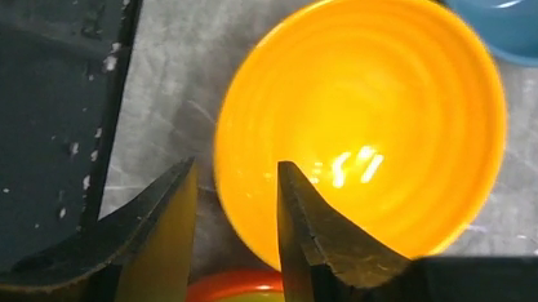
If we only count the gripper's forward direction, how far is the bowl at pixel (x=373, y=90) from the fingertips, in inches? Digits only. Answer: 2.9
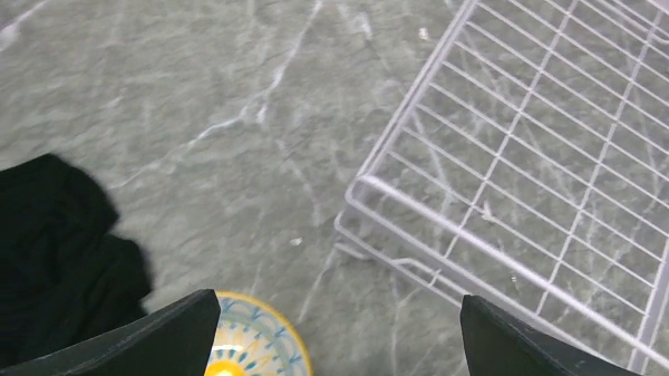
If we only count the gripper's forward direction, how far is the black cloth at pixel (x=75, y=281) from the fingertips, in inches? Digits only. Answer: 3.4
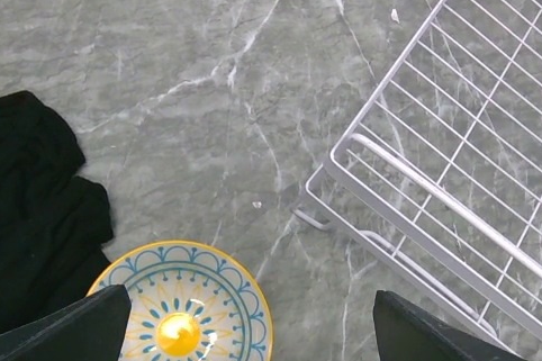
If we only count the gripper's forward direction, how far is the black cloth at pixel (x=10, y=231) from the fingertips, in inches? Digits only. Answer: 4.3
